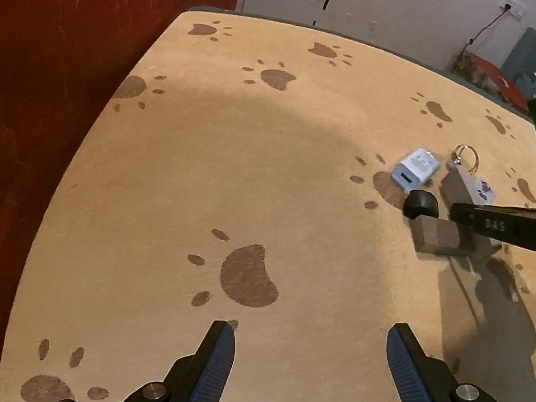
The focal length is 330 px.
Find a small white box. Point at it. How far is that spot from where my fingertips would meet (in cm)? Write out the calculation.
Where the fingertips would meet: at (307, 329), depth ~ 13.1 cm
Small white box: at (414, 168), depth ~ 27.8 cm
Ahead = object depth - fingertip depth = 27.8 - 13.1 = 14.7 cm
Right of the fingertips ~ 9.7 cm
Down from the fingertips ~ -10.5 cm
Total distance = sqrt(ahead**2 + right**2 + down**2) = sqrt(14.7**2 + 9.7**2 + (-10.5)**2) = 20.5 cm
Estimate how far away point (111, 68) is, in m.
0.245
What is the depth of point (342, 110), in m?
0.324
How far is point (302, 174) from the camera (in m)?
0.263
